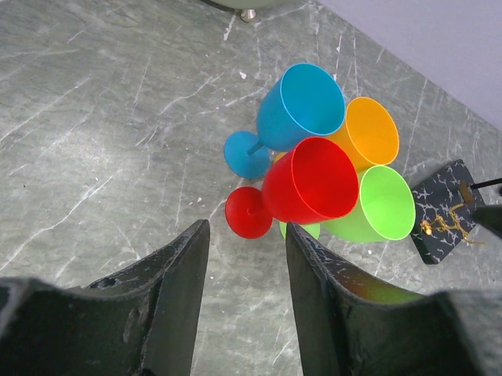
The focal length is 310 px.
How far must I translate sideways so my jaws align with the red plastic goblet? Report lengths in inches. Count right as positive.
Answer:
+2.7
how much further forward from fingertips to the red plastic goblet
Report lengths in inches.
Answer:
6.1
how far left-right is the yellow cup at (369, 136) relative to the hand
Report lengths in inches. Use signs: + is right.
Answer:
+5.8
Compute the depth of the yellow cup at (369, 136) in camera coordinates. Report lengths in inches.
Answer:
15.4
